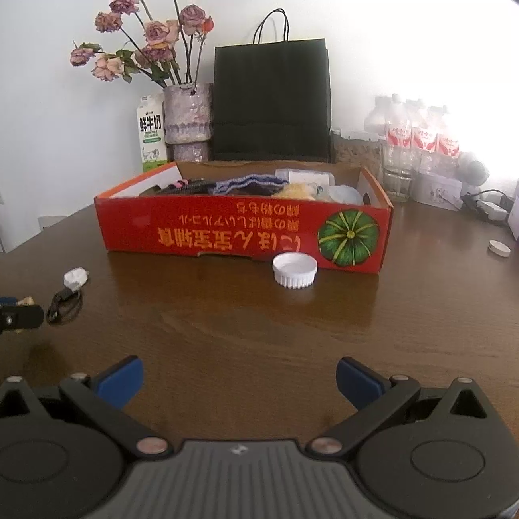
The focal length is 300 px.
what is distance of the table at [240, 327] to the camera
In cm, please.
I'd say 22.2 cm.
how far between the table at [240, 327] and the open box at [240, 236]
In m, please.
It comes to 0.106 m.
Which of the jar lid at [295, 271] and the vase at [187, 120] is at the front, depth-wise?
Should be the jar lid.
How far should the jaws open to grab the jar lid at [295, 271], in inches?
1.6 in
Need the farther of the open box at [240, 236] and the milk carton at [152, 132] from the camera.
the milk carton
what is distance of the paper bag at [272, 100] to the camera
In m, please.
That's 0.525 m.
